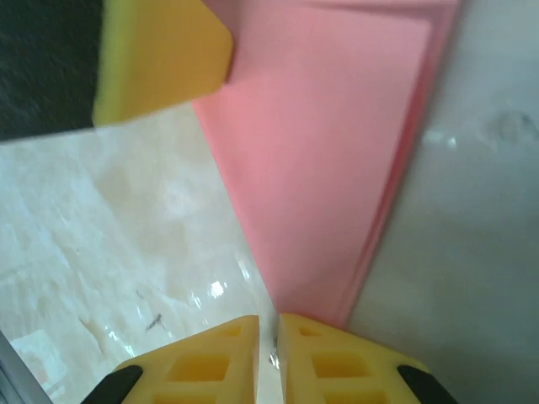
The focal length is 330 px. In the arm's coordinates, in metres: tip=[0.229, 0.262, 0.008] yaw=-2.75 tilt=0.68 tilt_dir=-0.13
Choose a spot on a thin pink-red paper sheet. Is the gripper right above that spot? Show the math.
Thin pink-red paper sheet: pixel (312, 124)
Where the gripper would land: (274, 328)
Offset right in the picture ≈ 0.012 m
Offset up in the picture ≈ 0.056 m
Picture right, in the arm's axes = (cos(yaw), sin(yaw)) = (cos(-2.75), sin(-2.75)) = (-0.924, -0.382)
Picture up, in the arm's axes = (-sin(yaw), cos(yaw)) = (0.382, -0.924)
Move = offset right × picture right + offset up × picture up = 0.012 × (-0.924, -0.382) + 0.056 × (0.382, -0.924) = (0.010, -0.056) m
Goal = tip + move = (0.229, 0.262) + (0.010, -0.056) = (0.239, 0.206) m
Length of the move = √(0.010² + (-0.056)²) = 0.057 m
Lined up (within 0.02 m)? 0.057 ≥ 0.02, so no
